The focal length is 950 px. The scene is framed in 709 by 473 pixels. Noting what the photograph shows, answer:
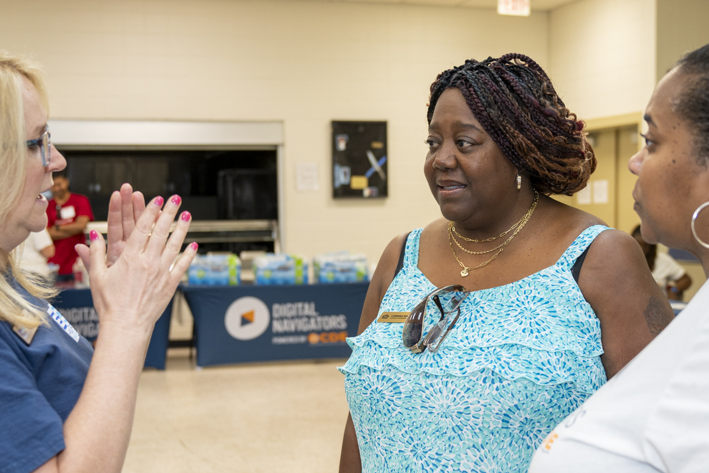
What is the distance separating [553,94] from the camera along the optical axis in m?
1.62

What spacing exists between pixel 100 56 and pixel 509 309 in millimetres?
9097

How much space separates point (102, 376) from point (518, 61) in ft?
2.96

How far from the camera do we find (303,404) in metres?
6.81

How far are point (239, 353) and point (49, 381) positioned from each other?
7.14m

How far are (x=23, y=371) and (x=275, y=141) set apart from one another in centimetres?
932

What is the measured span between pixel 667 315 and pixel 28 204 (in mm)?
965

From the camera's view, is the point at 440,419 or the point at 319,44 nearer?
the point at 440,419

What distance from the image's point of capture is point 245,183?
34.4 ft

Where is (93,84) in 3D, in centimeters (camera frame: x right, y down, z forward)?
(-266, -154, 989)

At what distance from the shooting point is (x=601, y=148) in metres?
10.7

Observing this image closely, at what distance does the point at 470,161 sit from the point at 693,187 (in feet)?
2.04

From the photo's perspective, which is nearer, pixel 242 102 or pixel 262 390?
pixel 262 390

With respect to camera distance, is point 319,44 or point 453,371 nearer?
point 453,371

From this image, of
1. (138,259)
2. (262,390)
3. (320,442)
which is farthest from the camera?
(262,390)

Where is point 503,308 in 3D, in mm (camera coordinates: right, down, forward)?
(234, 114, 1482)

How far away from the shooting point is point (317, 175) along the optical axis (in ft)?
34.5

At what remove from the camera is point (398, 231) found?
1058 cm

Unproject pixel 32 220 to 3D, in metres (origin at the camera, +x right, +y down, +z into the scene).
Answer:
(-0.44, -0.02, 1.33)

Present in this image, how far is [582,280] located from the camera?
1.48 metres

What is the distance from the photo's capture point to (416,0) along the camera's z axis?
1041 cm

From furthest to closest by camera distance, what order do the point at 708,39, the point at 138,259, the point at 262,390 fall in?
the point at 708,39, the point at 262,390, the point at 138,259

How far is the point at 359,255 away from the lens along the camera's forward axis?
8999 millimetres
